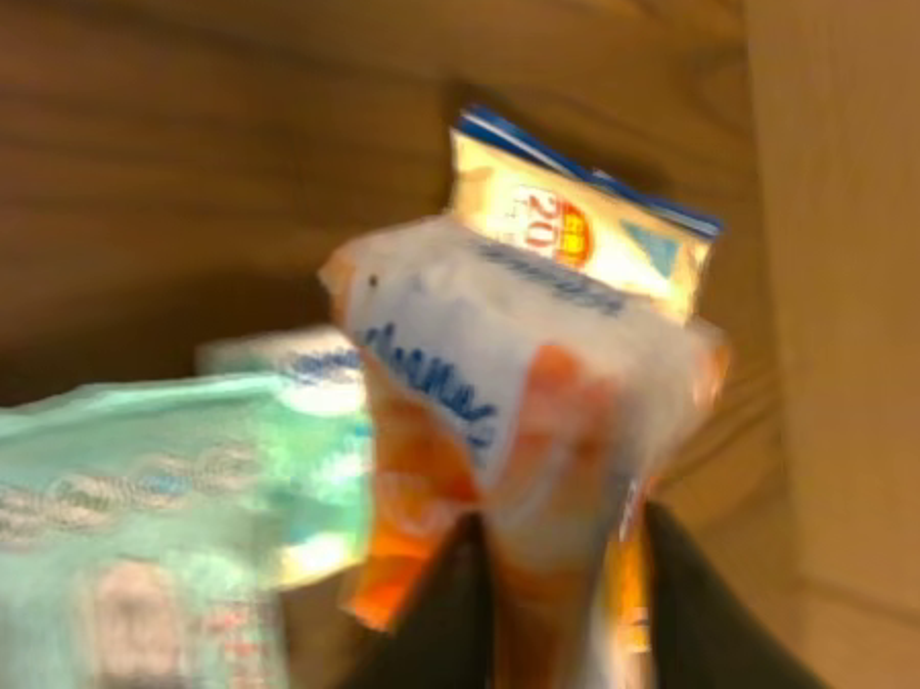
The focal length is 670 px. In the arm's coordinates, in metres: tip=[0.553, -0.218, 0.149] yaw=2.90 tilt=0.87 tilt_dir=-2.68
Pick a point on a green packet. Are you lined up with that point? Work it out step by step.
Green packet: pixel (86, 491)
Going straight down, the gripper lands at: (253, 466)
Error right in the picture ~ -0.038 m
Error up in the picture ~ -0.003 m
Picture right, in the arm's axes = (cos(yaw), sin(yaw)) = (cos(2.90), sin(2.90)) = (-0.971, 0.239)
Picture up, in the arm's axes = (-sin(yaw), cos(yaw)) = (-0.239, -0.971)
Move = error right * picture right + error up * picture up = -0.038 * (-0.971, 0.239) + (-0.003) * (-0.239, -0.971) = (0.038, -0.006) m
Goal = tip + move = (0.553, -0.218) + (0.038, -0.006) = (0.591, -0.224) m
Distance to move = sqrt(0.038**2 + (-0.006)**2) = 0.038 m
Lined up (within 0.02 m)? 0.038 >= 0.02, so no
